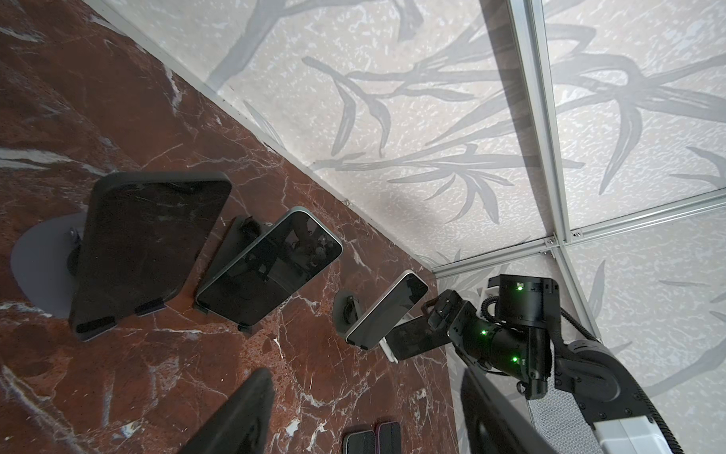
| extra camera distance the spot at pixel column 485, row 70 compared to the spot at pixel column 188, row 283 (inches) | 4.1 |
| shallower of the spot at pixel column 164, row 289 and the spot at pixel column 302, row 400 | spot at pixel column 164, row 289 |
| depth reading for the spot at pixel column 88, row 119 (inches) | 10.3 |
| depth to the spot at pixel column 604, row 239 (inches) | 27.9 |
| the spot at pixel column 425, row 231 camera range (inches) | 29.8 |
